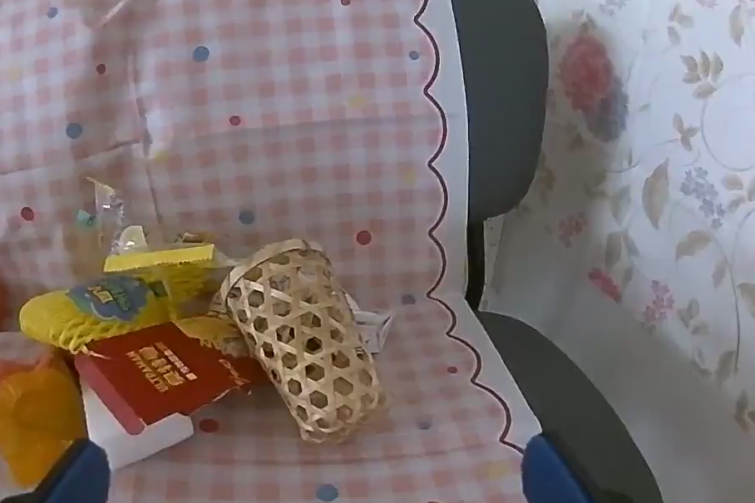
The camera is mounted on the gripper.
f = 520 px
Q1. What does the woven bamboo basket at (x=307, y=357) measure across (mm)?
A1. approximately 77 mm

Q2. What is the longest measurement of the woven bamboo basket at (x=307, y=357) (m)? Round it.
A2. approximately 0.14 m

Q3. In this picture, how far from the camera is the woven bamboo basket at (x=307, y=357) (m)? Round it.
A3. approximately 0.33 m

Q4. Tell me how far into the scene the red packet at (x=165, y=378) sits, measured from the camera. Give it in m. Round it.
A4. approximately 0.33 m

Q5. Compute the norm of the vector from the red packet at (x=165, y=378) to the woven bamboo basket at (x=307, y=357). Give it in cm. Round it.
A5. approximately 10 cm

